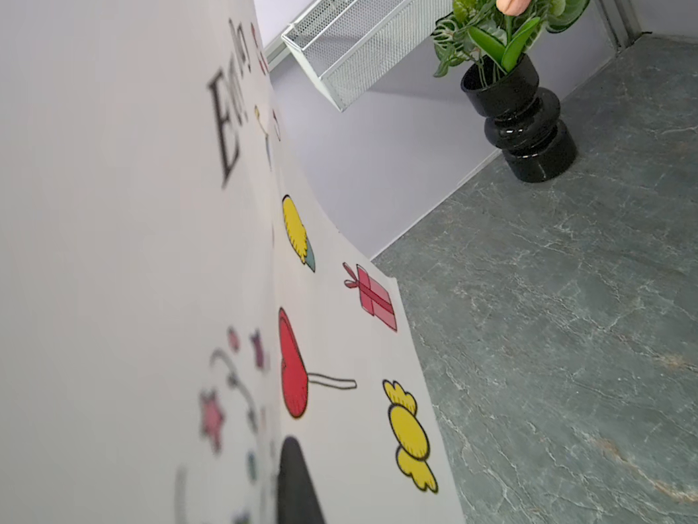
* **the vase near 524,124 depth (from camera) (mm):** 672
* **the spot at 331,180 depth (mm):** 796
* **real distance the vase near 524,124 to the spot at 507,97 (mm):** 52
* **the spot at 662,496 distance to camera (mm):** 445
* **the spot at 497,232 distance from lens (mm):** 723
